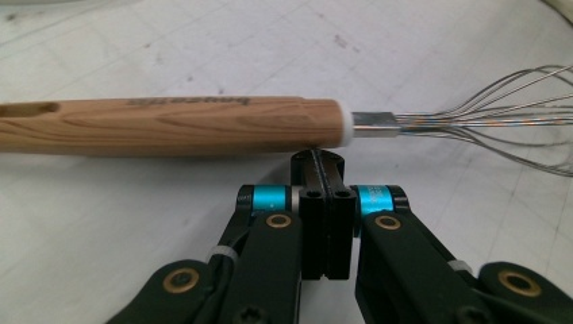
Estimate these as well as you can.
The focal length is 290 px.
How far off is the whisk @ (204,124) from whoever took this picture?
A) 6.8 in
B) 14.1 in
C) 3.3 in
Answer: C) 3.3 in
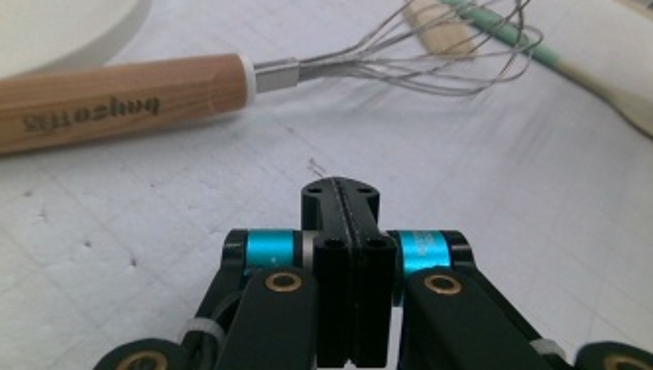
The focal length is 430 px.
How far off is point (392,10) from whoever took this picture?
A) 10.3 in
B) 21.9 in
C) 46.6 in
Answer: A) 10.3 in
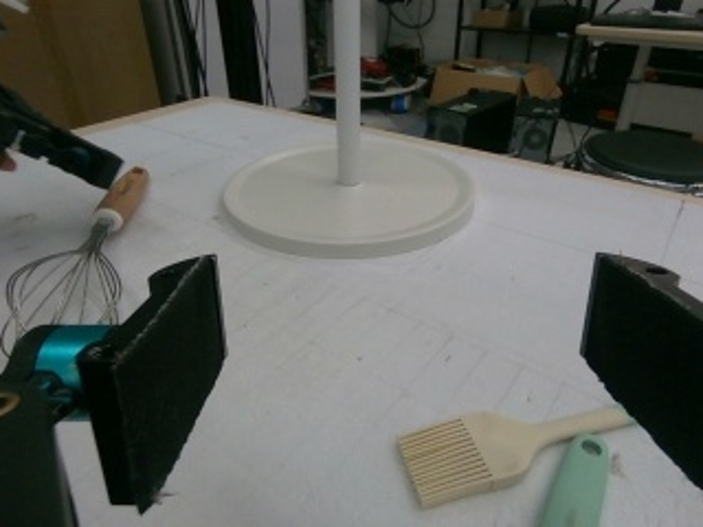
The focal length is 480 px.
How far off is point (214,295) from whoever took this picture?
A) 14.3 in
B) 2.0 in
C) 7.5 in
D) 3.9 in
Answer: D) 3.9 in
